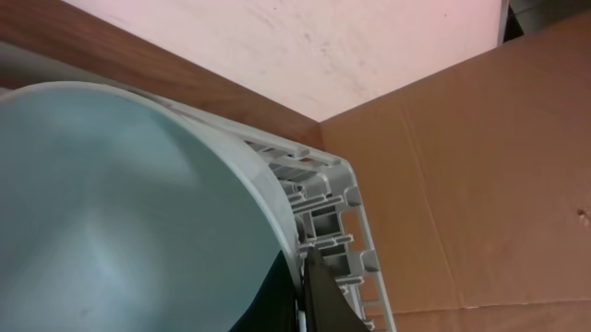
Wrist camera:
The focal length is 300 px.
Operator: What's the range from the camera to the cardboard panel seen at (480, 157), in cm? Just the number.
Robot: 51
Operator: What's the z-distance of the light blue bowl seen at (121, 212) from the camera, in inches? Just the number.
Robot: 5
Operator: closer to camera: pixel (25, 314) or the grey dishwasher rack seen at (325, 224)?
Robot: pixel (25, 314)
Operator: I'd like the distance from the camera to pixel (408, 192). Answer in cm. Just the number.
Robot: 56
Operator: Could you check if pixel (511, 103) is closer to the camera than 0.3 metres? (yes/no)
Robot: no
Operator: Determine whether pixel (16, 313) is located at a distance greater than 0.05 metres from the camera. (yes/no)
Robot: yes
